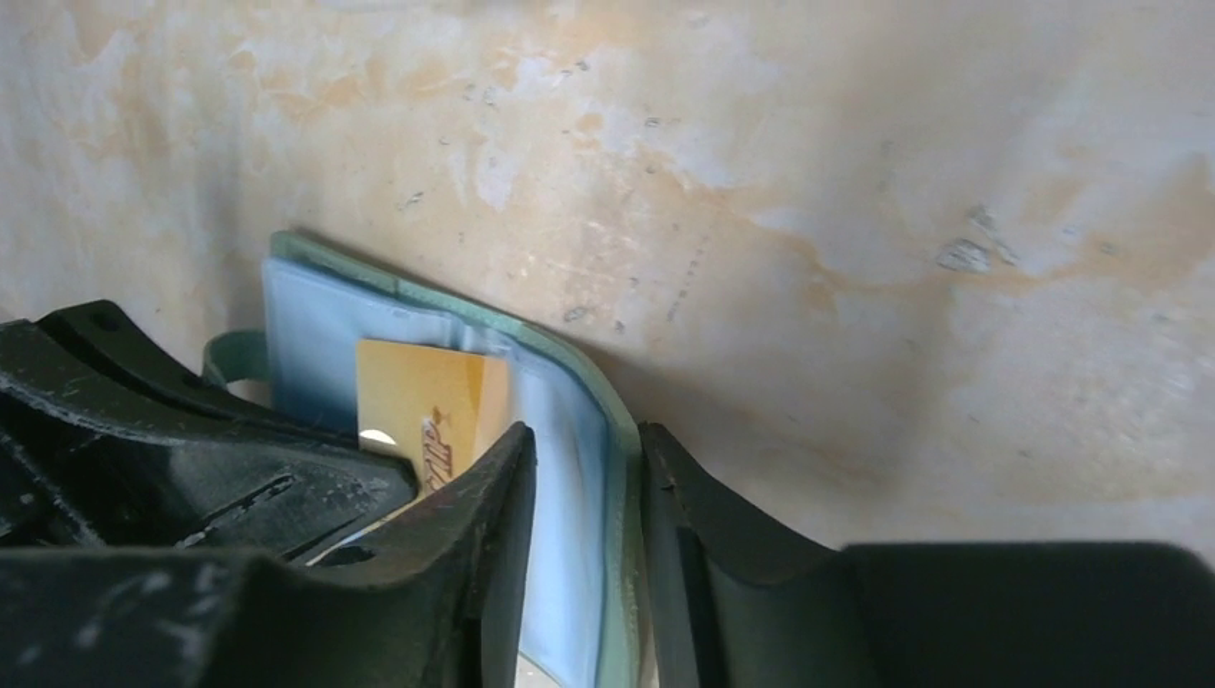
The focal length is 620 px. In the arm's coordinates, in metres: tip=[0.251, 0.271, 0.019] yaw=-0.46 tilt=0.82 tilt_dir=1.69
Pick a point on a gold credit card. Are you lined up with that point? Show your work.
Gold credit card: pixel (431, 390)
Spot straight below the gripper: (602, 427)
Error right in the image ≈ -0.055 m
Error up in the image ≈ 0.002 m
Image right, in the arm's axes = (cos(yaw), sin(yaw)) = (cos(-0.46), sin(-0.46)) = (0.896, -0.444)
Image up, in the arm's axes = (-sin(yaw), cos(yaw)) = (0.444, 0.896)
Move = error right * image right + error up * image up = -0.055 * (0.896, -0.444) + 0.002 * (0.444, 0.896) = (-0.048, 0.026) m
Goal = tip + move = (0.251, 0.271) + (-0.048, 0.026) = (0.203, 0.297) m
Length of the move = sqrt((-0.048)^2 + 0.026^2) = 0.055 m
Lined up (within 0.02 m)? 0.055 >= 0.02, so no
